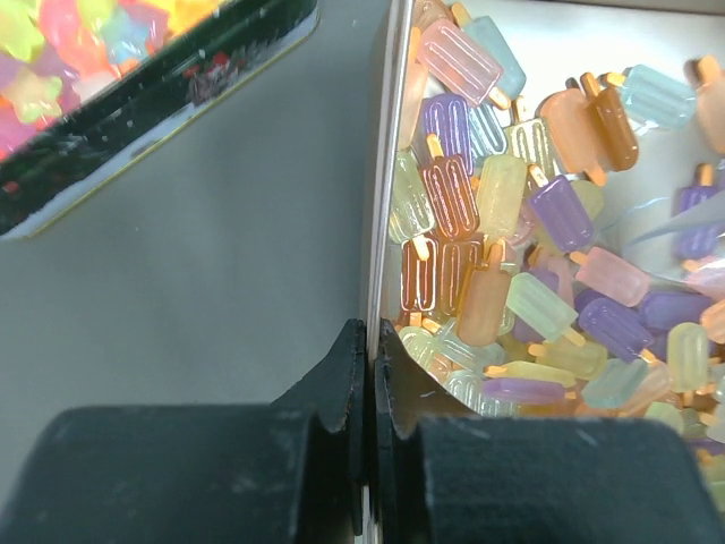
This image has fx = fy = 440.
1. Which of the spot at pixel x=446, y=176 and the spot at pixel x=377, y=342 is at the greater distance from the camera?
spot at pixel x=446, y=176
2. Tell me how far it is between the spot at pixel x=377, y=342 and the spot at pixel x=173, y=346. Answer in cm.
11.5
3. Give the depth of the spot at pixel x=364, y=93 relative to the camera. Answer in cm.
19.8
